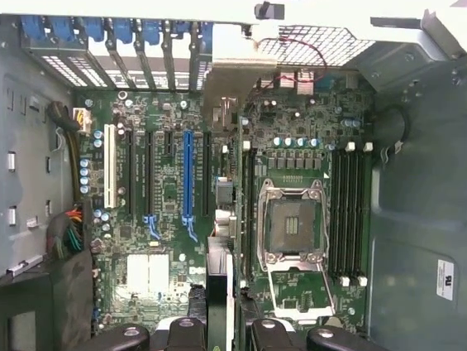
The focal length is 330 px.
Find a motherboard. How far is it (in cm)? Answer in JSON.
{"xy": [159, 170], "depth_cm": 35.1}
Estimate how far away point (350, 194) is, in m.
0.362
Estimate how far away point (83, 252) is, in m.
0.311
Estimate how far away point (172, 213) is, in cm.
35.4
